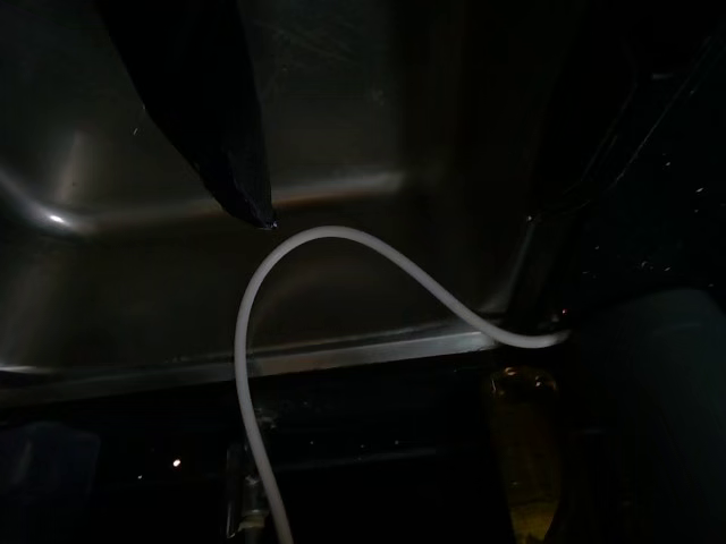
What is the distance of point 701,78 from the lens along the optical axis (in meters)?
0.108

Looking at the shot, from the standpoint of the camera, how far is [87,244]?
369 mm

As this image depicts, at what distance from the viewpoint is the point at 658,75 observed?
0.057m
